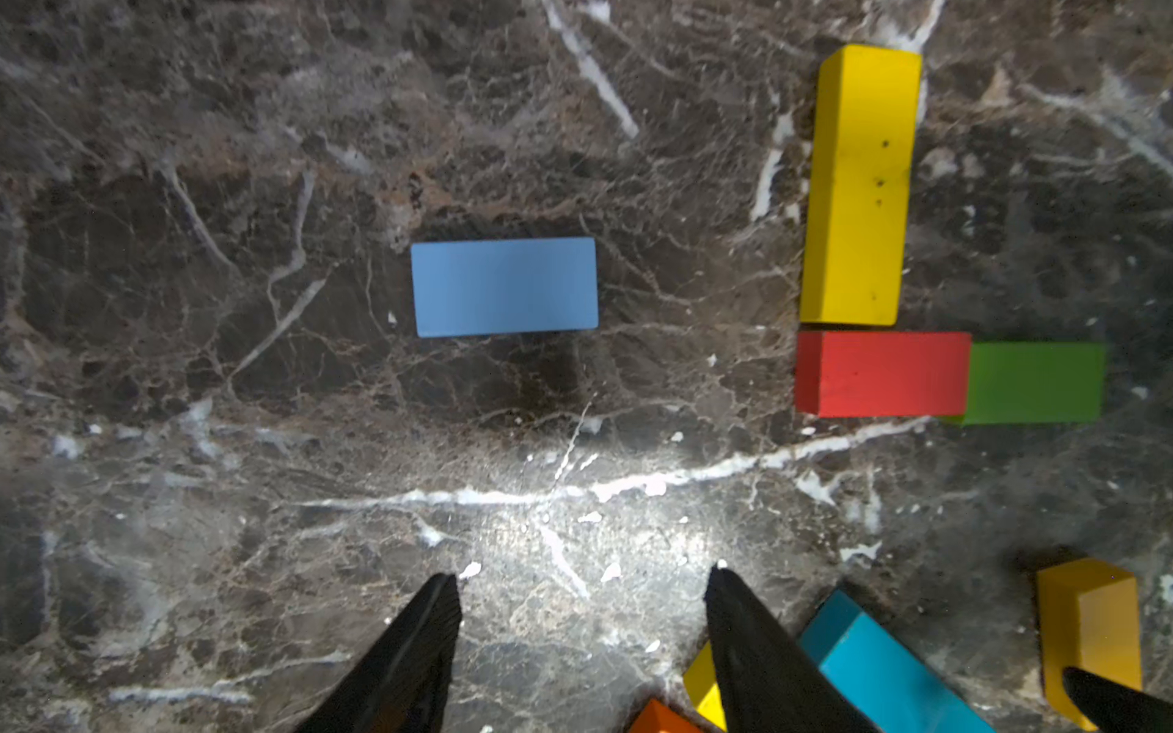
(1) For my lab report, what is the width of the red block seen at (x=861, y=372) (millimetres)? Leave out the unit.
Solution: 29
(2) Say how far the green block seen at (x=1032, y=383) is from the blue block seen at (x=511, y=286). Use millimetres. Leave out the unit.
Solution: 200
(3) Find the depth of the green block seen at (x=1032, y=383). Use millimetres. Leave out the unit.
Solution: 157
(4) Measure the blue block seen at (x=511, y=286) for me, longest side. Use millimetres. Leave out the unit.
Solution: 59
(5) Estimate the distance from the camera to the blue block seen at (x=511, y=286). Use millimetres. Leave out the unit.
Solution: 136
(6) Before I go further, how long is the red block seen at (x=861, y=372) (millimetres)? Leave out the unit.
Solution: 62
